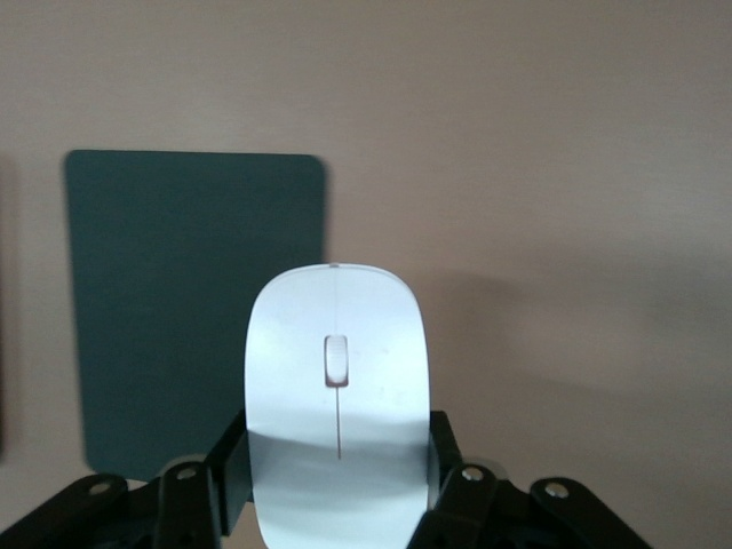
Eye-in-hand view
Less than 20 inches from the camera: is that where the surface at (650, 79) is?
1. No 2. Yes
2. Yes
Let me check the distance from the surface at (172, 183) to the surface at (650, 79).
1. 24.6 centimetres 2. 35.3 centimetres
1. 24.6 centimetres
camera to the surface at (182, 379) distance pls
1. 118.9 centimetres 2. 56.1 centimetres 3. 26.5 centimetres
3. 26.5 centimetres
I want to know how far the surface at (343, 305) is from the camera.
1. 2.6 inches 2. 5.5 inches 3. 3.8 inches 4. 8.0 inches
2. 5.5 inches
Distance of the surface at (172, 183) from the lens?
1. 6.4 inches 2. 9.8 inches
2. 9.8 inches
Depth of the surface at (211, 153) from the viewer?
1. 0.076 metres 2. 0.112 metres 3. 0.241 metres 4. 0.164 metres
3. 0.241 metres
